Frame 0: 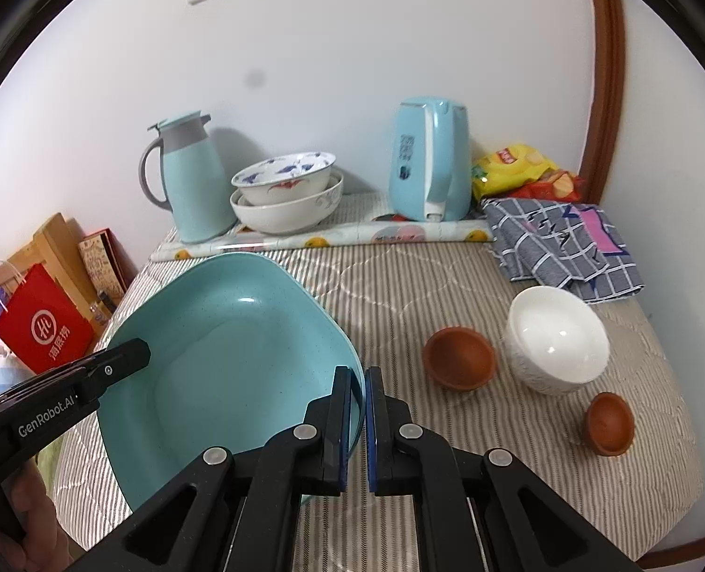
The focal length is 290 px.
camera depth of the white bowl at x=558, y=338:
258 mm
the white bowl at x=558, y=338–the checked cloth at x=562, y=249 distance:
167 mm
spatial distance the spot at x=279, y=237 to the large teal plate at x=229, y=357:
316 mm
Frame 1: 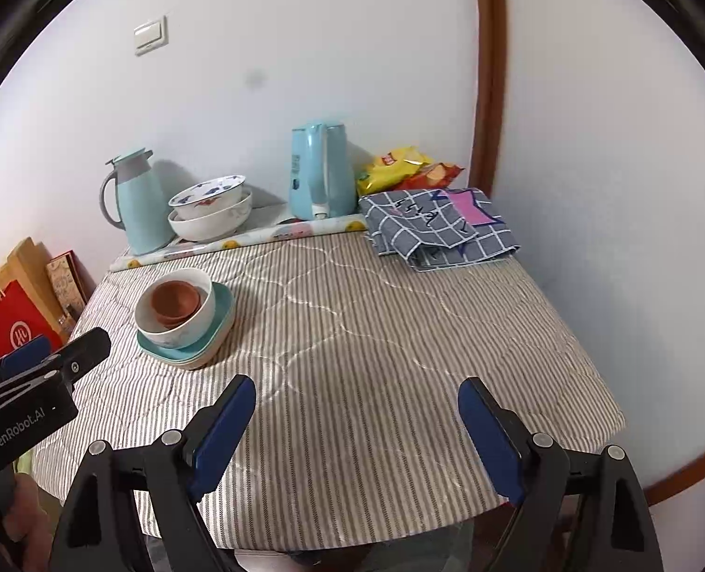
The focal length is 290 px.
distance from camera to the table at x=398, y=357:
339 mm
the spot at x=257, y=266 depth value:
492 mm
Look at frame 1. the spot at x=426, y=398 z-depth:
295 mm
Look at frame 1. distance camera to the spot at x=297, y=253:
516 mm
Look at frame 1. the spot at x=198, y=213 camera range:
496 mm
